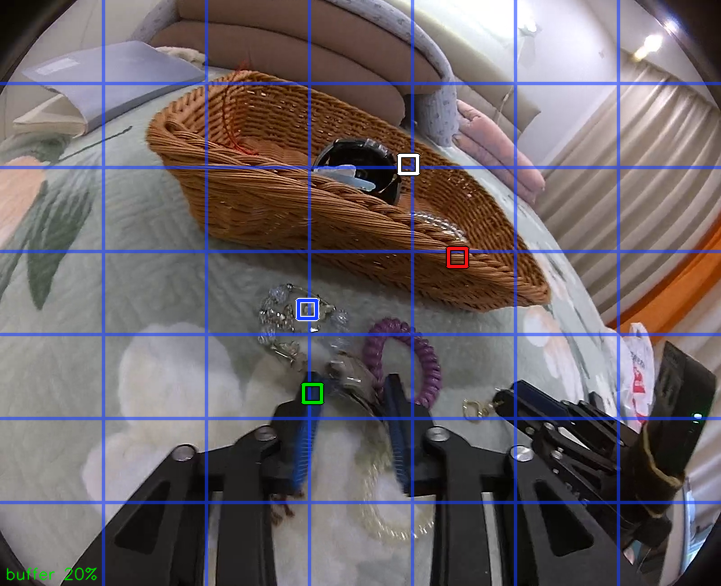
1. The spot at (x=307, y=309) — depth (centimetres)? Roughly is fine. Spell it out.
fourteen centimetres
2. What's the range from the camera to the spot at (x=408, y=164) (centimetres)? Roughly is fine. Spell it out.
twenty-six centimetres
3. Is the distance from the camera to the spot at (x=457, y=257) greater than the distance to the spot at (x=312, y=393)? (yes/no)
yes
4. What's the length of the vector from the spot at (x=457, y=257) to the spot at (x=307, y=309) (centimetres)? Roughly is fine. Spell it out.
eight centimetres
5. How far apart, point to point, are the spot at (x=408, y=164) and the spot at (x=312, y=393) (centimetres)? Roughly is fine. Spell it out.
twenty-five centimetres
